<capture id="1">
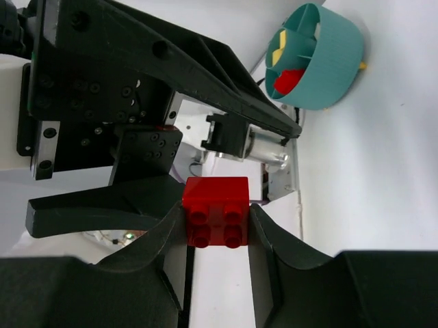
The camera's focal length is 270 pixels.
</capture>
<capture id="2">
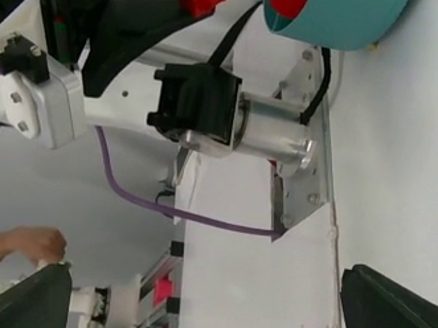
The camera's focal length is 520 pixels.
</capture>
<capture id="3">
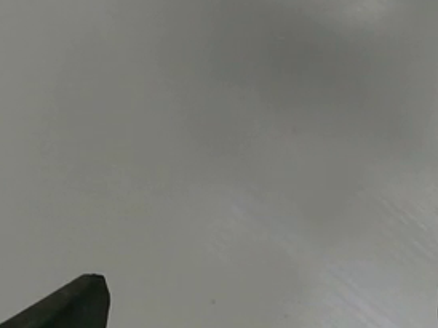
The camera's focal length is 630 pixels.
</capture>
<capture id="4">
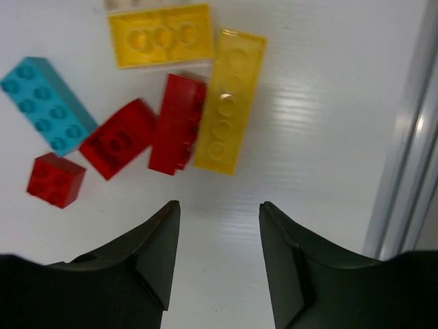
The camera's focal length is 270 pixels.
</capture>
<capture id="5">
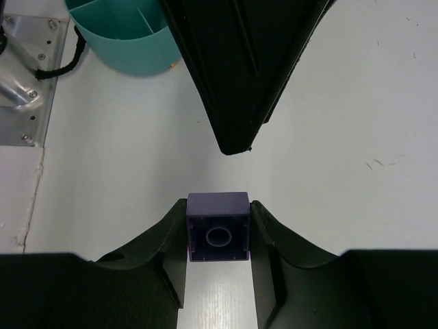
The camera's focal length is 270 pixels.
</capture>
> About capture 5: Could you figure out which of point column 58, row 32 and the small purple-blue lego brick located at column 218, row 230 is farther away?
Point column 58, row 32
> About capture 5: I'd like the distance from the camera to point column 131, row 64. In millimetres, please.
Around 352 mm
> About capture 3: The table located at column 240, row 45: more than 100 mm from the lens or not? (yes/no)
Yes
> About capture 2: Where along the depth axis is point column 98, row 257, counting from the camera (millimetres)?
Around 2014 mm
